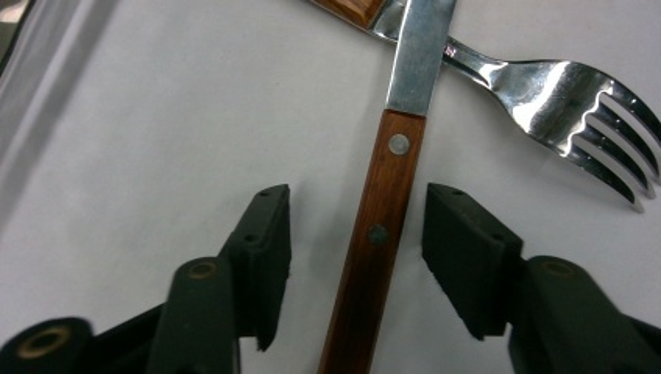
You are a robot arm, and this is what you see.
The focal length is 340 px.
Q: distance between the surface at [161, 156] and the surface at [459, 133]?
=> 100 millimetres
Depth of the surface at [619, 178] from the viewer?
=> 97 millimetres
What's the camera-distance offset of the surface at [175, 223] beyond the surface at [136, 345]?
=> 57 millimetres
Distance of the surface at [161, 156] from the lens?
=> 116 millimetres
